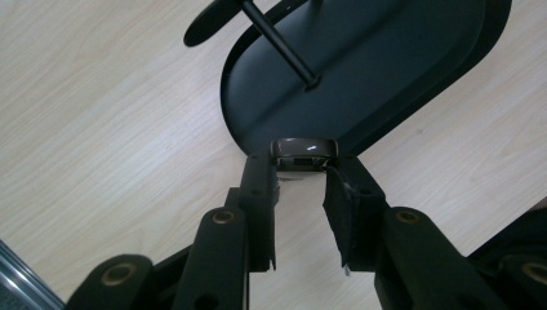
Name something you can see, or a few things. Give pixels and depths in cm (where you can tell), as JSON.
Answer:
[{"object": "small dark glossy ring", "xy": [303, 149]}, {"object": "tray", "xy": [387, 116], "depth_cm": 28.6}]

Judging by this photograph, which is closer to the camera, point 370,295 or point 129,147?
point 129,147

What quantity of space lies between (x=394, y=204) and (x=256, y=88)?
191 millimetres

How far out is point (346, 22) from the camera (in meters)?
0.274

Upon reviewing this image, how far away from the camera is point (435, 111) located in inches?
11.53

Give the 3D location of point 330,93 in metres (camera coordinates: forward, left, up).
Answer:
(0.283, -0.058, 0.062)

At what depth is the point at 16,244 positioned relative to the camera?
283 millimetres

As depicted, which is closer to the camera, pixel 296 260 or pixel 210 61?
pixel 210 61

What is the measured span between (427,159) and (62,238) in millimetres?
390

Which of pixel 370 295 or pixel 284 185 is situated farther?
pixel 370 295

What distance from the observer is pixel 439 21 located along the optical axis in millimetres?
280

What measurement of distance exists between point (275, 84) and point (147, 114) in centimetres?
12.9

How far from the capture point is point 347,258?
8.2cm

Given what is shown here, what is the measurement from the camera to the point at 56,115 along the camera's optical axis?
270mm

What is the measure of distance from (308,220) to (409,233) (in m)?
0.238

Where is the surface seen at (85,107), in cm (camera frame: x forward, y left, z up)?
(27.1, 18.3, 4.6)

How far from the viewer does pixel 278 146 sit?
10.3 cm

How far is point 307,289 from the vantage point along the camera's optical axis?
30.8cm
